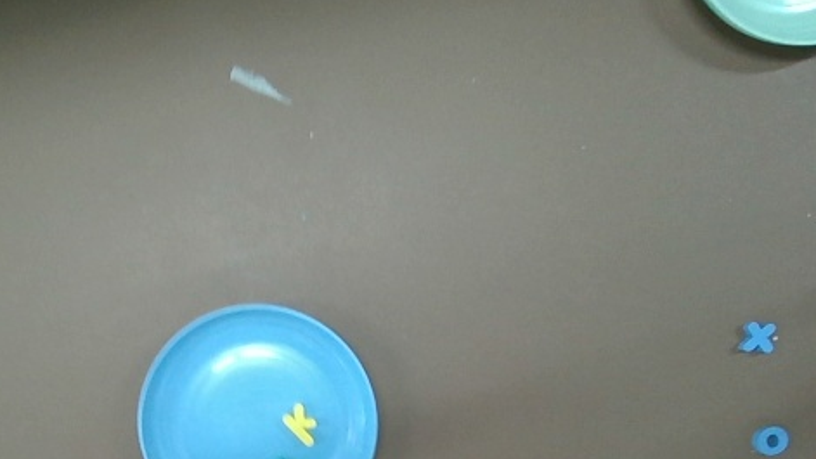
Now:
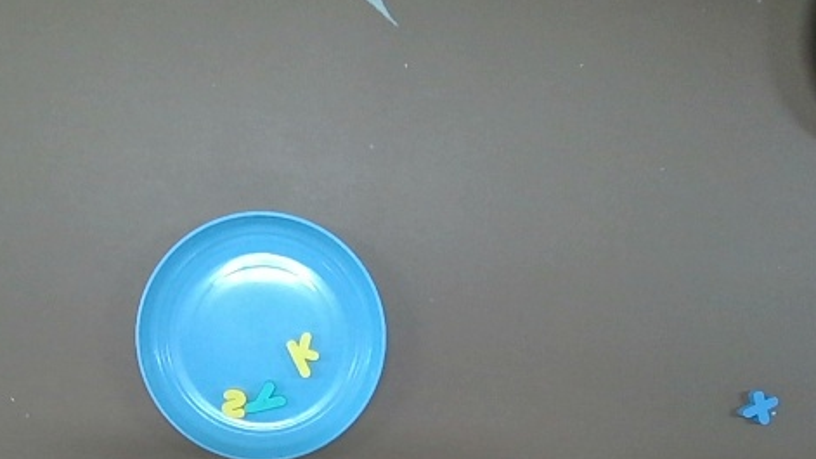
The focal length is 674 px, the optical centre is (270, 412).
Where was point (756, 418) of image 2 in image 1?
[758, 348]
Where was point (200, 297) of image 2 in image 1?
[191, 401]
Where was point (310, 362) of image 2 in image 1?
[310, 430]
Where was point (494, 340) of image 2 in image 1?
[476, 355]
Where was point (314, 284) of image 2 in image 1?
[291, 358]
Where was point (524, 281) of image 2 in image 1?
[486, 292]
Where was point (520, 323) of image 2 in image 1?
[496, 331]
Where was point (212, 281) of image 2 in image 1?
[198, 384]
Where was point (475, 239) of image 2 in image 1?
[427, 269]
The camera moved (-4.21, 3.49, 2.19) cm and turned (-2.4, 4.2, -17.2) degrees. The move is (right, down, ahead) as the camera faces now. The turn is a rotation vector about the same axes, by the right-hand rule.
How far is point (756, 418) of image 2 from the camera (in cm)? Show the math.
Match in image 1: (758, 348)
Lens distortion: small
Without the rotation = (758, 348) rotated by (2.4, -4.2, 17.2) degrees = (688, 457)
Parallax in x = 688 - 756 = -68 px
Pixels from centre = 688 - 270 = 418 px
Depth = (focal length × move right - pixels from centre × move ahead) / parallax = (674 × (-4.21) - 418 × 2.19) / (-68) = (-2837.54 - 915.42) / (-68) = -3752.96 / (-68) = 55.2 cm
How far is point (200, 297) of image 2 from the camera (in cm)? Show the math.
Match in image 1: (191, 401)
Lens distortion: small
Without the rotation = (191, 401) rotated by (2.4, -4.2, 17.2) degrees = (152, 342)
Parallax in x = 152 - 200 = -48 px
Pixels from centre = 152 - 270 = -118 px
Depth = (focal length × move right - pixels from centre × move ahead) / parallax = (674 × (-4.21) - (-118) × 2.19) / (-48) = (-2837.54 - (-258.42)) / (-48) = -2579.12 / (-48) = 53.7 cm
